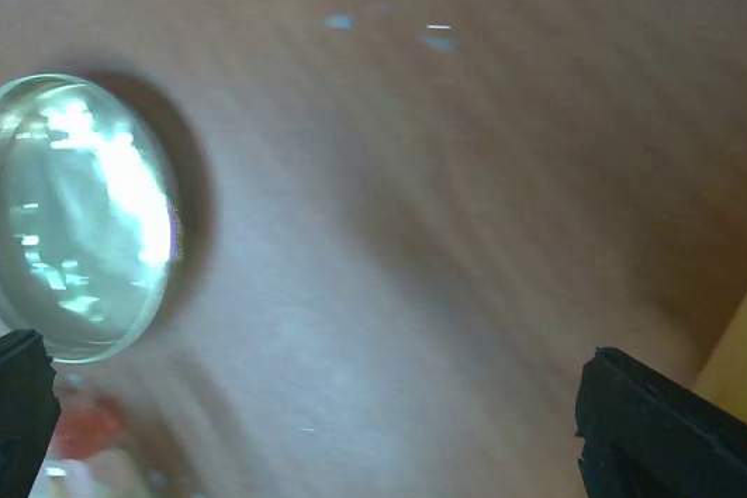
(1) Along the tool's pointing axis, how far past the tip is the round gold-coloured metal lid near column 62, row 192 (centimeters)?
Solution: 8
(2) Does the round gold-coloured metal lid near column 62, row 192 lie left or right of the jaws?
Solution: left
